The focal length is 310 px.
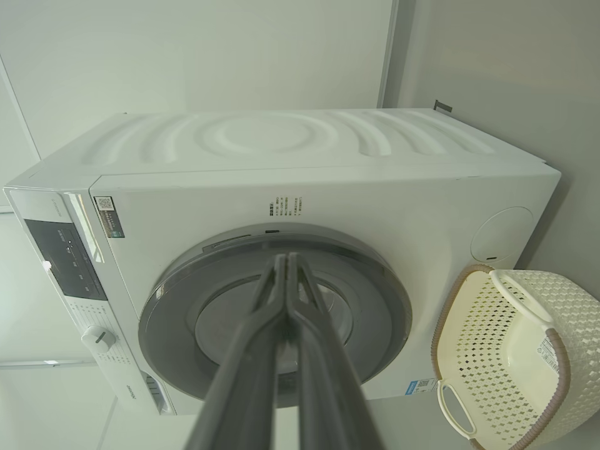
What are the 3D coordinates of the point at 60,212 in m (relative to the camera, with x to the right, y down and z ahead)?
(-0.307, -0.016, 0.378)

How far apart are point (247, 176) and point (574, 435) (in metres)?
0.654

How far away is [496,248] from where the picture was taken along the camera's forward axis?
52.6 centimetres

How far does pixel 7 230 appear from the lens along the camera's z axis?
95.3 cm

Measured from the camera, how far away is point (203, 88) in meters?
0.877

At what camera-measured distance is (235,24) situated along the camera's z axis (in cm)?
81.8

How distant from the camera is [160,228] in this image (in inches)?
16.58

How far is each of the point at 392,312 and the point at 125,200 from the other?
44.2 cm

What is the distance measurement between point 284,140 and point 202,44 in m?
0.548

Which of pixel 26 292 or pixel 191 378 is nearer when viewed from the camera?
pixel 191 378

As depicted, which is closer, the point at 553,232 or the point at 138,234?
the point at 138,234

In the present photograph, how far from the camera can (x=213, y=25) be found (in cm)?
81.2

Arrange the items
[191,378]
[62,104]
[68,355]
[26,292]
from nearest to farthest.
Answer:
1. [191,378]
2. [62,104]
3. [26,292]
4. [68,355]

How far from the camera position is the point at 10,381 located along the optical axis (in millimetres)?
1204

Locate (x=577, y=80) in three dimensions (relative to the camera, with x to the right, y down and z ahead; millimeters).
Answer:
(397, -207, 436)

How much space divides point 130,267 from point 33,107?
29.07 inches

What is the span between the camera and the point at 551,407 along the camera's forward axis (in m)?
0.369

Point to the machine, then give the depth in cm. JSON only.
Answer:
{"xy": [329, 181], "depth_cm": 41.2}
